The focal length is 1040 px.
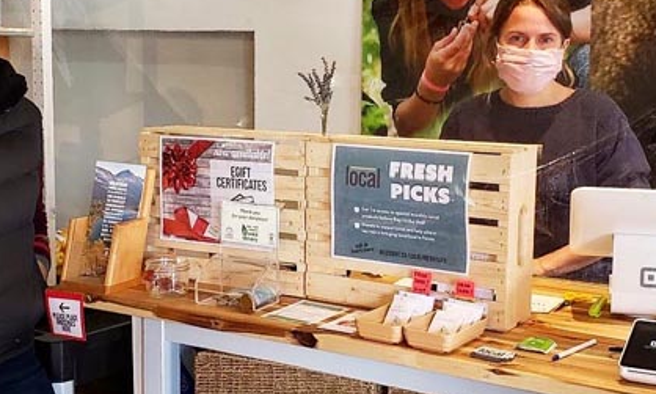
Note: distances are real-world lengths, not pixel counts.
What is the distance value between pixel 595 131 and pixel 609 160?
0.10 metres

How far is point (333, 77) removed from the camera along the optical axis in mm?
3502

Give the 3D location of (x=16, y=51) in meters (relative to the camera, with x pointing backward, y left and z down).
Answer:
(-2.99, 0.91, -0.43)

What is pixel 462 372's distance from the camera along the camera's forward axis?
5.91 feet

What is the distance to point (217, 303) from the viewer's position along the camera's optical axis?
7.06ft

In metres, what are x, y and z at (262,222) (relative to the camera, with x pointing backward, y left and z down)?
(-2.17, 0.14, 0.05)

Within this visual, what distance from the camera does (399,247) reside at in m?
2.06

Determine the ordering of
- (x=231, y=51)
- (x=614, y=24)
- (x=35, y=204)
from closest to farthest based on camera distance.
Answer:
(x=35, y=204) < (x=614, y=24) < (x=231, y=51)

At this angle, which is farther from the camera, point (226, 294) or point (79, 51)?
point (79, 51)

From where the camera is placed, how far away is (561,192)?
317 centimetres

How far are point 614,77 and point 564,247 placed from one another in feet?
1.71

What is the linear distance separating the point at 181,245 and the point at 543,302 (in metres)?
0.78

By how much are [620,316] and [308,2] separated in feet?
5.79

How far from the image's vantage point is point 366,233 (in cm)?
208

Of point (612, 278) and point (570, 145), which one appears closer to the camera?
point (612, 278)

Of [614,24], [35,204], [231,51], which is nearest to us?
[35,204]

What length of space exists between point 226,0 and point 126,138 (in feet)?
2.41

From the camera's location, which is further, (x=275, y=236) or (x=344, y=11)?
(x=344, y=11)

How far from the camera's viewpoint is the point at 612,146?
3093mm

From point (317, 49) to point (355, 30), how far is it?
158 mm

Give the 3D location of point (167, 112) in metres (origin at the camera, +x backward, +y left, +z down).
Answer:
(-3.97, 0.62, -0.32)

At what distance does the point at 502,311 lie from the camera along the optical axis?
1975mm

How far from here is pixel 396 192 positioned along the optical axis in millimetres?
2039
